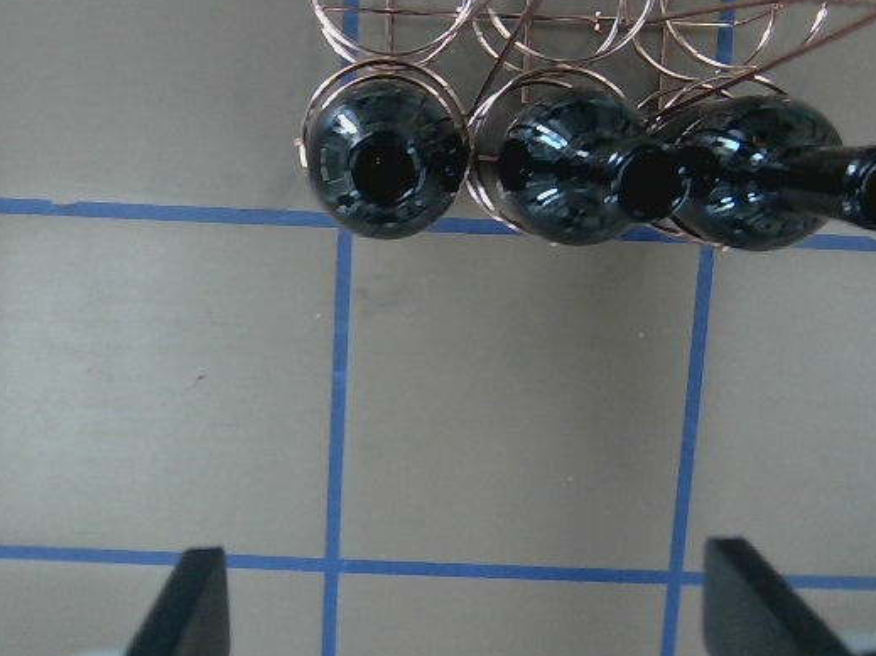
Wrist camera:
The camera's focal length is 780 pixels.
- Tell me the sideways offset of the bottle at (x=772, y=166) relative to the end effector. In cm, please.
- Roughly 14 cm right.
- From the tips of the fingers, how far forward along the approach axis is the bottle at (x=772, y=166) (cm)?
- The bottle at (x=772, y=166) is 17 cm ahead.
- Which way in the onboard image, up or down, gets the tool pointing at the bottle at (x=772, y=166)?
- Up from the camera's view.
